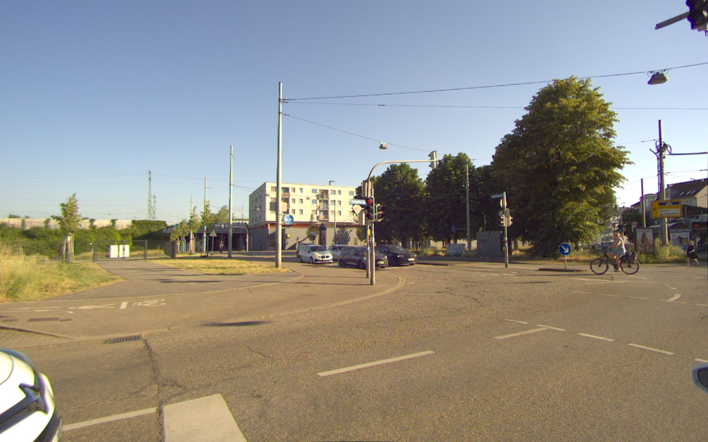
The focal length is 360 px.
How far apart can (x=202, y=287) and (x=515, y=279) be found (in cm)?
1084

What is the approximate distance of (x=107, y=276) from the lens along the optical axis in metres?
15.5

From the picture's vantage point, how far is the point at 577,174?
29440 millimetres

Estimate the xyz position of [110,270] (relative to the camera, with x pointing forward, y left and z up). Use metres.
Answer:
(18.66, 12.67, -2.32)

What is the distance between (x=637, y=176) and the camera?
3932cm

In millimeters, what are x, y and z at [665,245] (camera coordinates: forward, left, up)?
(27779, -23635, -1589)

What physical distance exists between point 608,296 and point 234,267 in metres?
16.6

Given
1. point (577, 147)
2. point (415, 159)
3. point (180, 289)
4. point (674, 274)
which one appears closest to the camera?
point (180, 289)

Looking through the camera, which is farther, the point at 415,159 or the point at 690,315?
the point at 415,159

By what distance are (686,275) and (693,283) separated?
2887mm

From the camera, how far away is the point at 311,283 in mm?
12997

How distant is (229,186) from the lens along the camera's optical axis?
3418cm

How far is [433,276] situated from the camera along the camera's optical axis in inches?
602

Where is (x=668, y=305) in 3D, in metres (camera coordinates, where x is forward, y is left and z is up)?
(7.55, -6.49, -1.63)

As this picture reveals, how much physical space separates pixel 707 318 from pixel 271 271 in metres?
15.0

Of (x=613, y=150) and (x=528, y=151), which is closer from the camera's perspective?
(x=613, y=150)

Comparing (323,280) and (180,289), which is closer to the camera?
(180,289)

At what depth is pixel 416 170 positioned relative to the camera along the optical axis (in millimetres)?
56297

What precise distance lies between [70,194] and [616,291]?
37371 mm

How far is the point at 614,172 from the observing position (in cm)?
2971

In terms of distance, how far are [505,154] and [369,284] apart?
26.8 meters

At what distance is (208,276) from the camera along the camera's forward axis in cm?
1491

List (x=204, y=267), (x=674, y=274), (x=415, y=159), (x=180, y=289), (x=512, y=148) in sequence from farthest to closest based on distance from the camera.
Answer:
(x=512, y=148) → (x=204, y=267) → (x=415, y=159) → (x=674, y=274) → (x=180, y=289)
